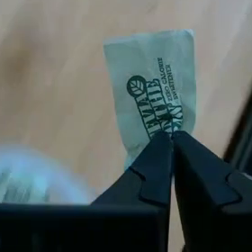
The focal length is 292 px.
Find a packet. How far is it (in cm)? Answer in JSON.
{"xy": [150, 89], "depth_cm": 11.1}
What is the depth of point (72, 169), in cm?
23.7
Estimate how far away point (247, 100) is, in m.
0.32
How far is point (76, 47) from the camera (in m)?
0.23
